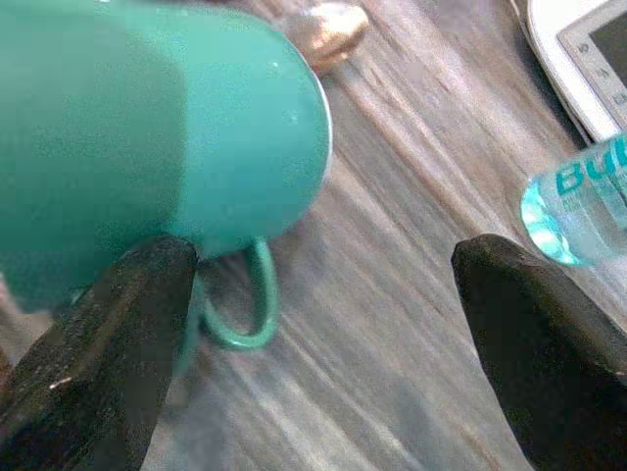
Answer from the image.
Looking at the spot at pixel (521, 83) and the spot at pixel (48, 177), what sits nearer the lens is the spot at pixel (48, 177).
The spot at pixel (47, 82) lies at a distance from the spot at pixel (48, 177) of about 17 millimeters.
Measured point to point, the spot at pixel (521, 83) and the spot at pixel (177, 277) are 301 millimeters apart.
Relative to the camera, the spot at pixel (67, 201) sits at a depth of 79 millimeters.
